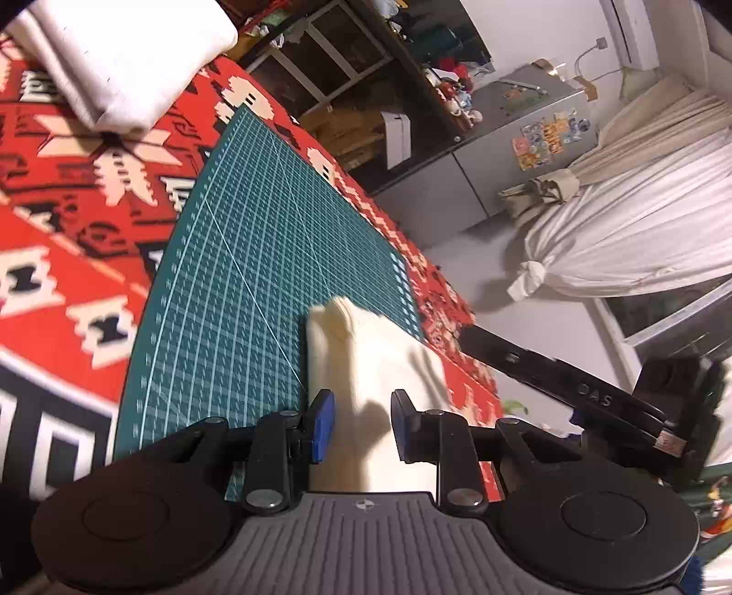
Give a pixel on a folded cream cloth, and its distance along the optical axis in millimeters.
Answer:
[366,366], 173 millimeters

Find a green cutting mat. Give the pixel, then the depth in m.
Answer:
[256, 256], 0.206 m

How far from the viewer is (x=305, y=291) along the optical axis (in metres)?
0.236

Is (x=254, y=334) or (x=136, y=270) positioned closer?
(x=136, y=270)

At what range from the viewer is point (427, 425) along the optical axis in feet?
0.312

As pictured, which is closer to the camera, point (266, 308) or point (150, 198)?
point (150, 198)

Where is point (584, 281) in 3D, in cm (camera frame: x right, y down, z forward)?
(97.4, -17.1, 128.8)

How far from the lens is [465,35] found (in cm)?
130.0

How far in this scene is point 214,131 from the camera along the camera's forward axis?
0.214m

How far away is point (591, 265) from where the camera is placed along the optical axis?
1.281m

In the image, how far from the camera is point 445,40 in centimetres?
104.7

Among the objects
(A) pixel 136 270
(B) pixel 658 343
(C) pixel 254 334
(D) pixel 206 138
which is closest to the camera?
(A) pixel 136 270

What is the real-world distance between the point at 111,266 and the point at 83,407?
0.062 m

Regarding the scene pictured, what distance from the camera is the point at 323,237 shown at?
0.964ft

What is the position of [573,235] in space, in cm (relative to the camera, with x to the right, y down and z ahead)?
(98.2, -39.7, 136.8)

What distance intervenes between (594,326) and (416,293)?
1248 mm

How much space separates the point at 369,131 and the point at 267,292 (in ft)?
4.913

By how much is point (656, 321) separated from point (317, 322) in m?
1.651

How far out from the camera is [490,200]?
166.5 centimetres

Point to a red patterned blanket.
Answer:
[78, 220]
